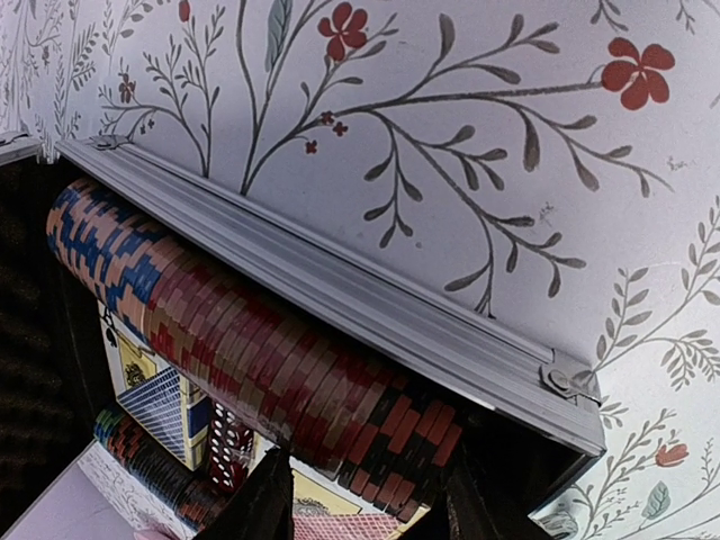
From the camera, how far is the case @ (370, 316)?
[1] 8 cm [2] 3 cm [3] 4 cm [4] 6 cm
[1]
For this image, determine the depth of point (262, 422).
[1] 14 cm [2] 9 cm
[2]
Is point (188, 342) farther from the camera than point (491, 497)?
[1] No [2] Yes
[2]
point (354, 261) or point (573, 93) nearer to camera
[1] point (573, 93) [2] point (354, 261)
[1]
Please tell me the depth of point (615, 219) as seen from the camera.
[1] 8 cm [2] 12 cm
[1]
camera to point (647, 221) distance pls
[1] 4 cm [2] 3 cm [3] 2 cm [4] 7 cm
[4]
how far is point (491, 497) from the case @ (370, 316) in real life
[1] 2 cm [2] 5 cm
[2]
